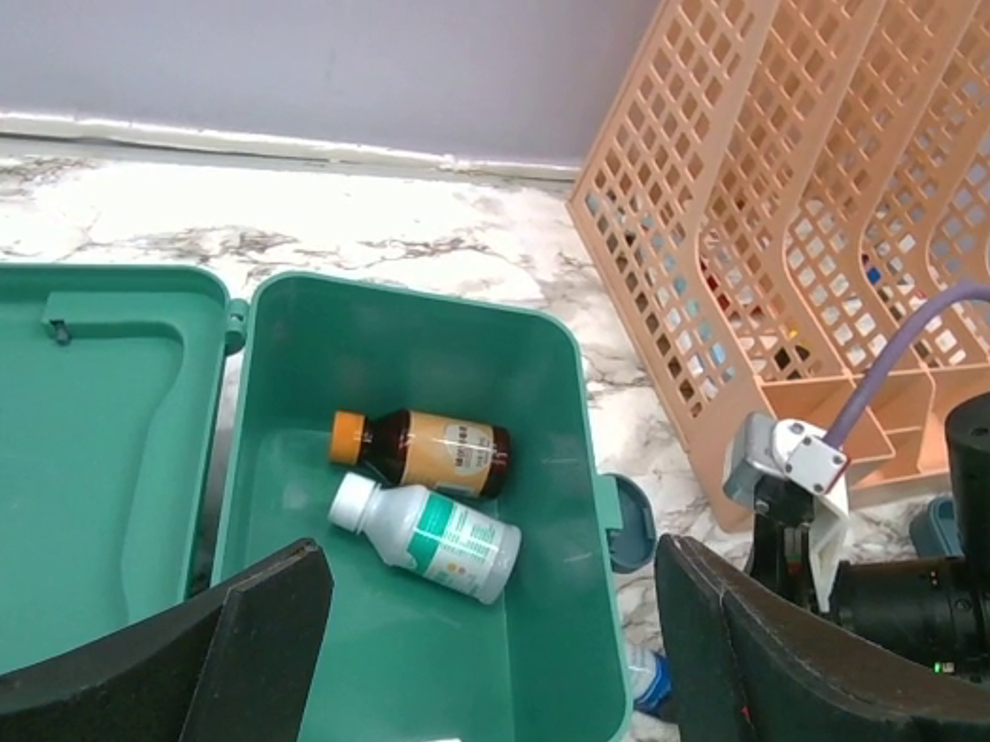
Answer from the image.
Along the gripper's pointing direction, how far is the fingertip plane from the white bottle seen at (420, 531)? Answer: The white bottle seen at (420, 531) is 13.5 cm ahead.
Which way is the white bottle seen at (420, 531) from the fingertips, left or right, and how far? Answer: Roughly 4.6 cm left.
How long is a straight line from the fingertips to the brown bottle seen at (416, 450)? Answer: About 26.4 cm straight-line.
